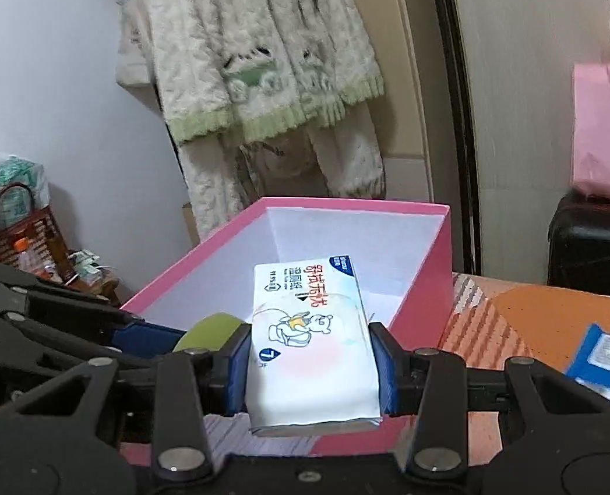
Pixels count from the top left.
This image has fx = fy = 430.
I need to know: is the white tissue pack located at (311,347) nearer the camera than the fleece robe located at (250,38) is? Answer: yes
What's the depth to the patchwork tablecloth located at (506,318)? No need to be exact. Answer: around 38 cm
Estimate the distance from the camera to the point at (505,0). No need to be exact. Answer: around 76 cm
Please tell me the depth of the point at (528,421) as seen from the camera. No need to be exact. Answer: around 7 cm
